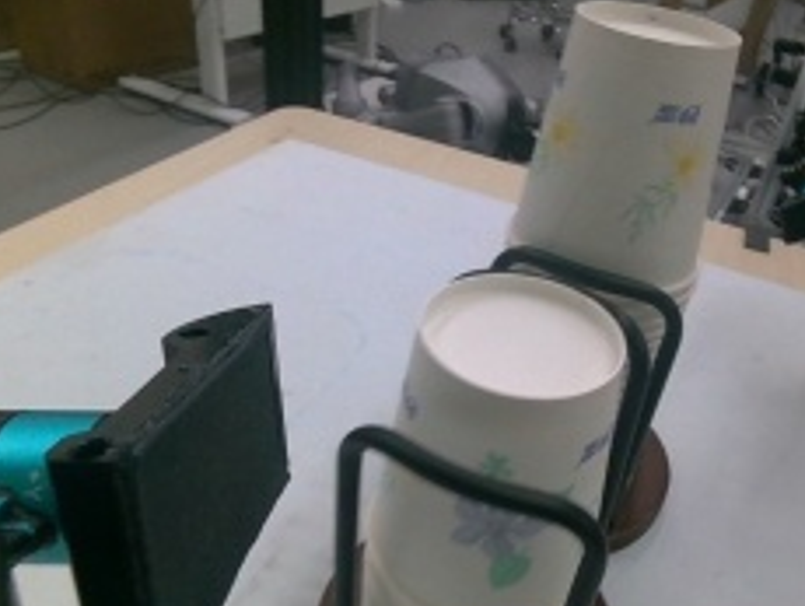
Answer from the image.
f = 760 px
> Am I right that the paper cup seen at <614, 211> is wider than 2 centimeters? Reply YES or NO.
YES.
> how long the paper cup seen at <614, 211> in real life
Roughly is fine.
About 9 centimeters.
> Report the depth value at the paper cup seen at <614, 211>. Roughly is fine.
About 24 centimeters.
